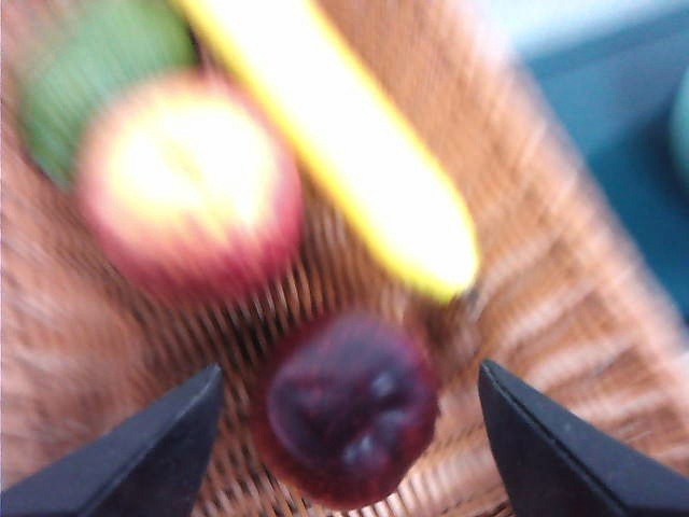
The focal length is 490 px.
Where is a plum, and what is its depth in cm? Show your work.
Pixel: (351, 420)
Opposite edges: (288, 483), (404, 329)
Size in the image = sqrt((404 - 288)^2 + (483 - 329)^2) = 193 px
True size ≈ 5.7 cm
Distance = focal length * true size / size in the image = 490 * 5.7 / 193 = 14.5 cm
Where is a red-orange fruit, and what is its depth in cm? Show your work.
Pixel: (187, 189)
Opposite edges: (102, 242), (279, 138)
Size in the image = sqrt((279 - 102)^2 + (242 - 138)^2) = 205 px
True size ≈ 6.6 cm
Distance = focal length * true size / size in the image = 490 * 6.6 / 205 = 15.8 cm
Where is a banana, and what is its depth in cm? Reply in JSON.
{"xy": [355, 150], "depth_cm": 18.7}
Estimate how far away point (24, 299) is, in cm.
15.9
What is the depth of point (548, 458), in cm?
8.6
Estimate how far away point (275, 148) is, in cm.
16.5
